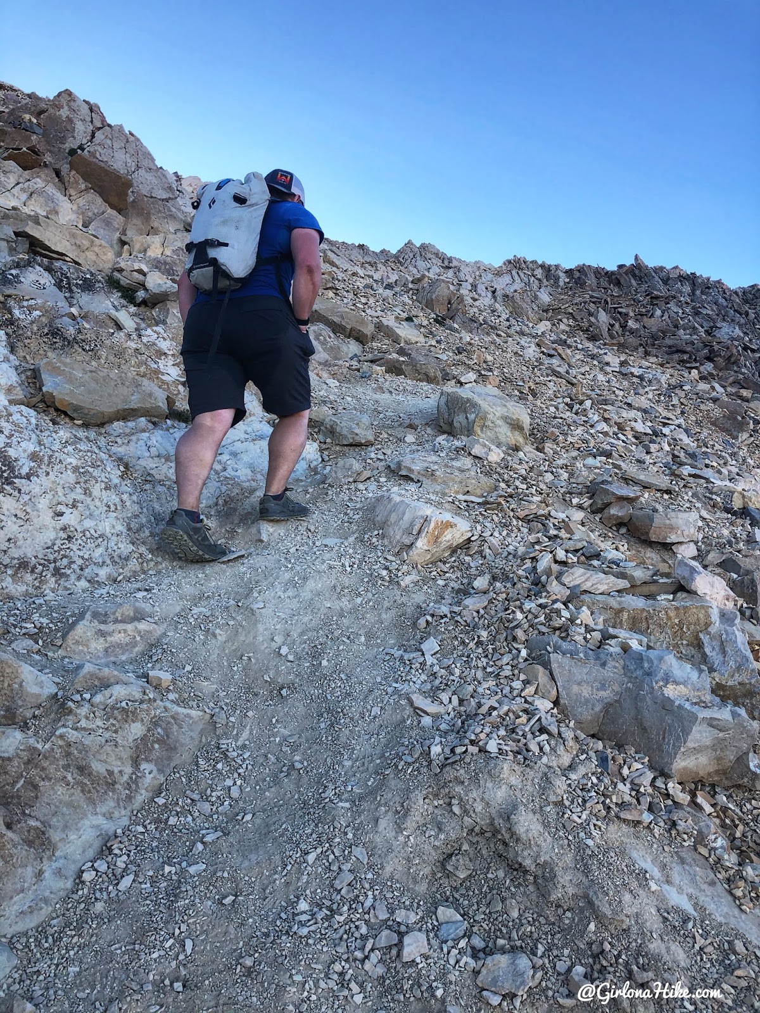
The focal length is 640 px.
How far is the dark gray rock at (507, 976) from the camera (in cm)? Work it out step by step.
Endpoints: (479, 973), (532, 973)
Physical size ~ 17.6 cm
Size in the image = 532 - 479 = 53 px
Distance = focal length * physical size / size in the image = 640 * 17.6 / 53 = 212.5 cm
